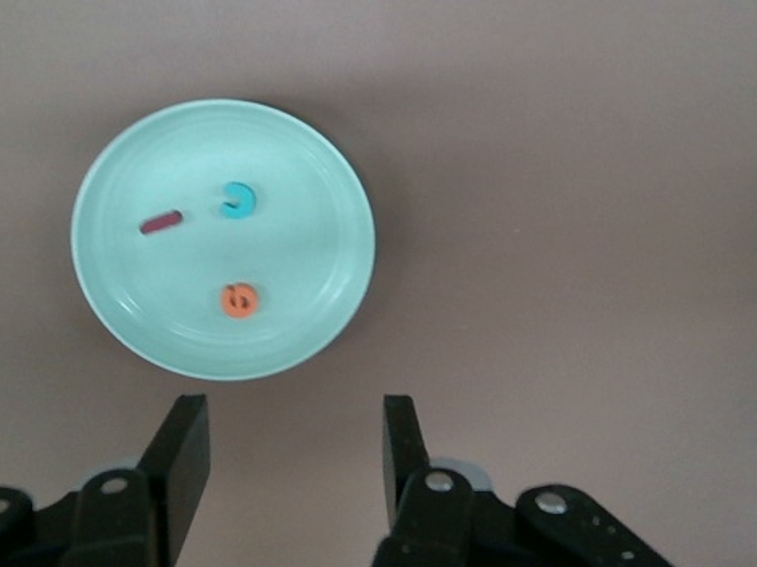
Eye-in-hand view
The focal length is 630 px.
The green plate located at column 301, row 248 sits twenty-seven centimetres from the gripper's fingertips.
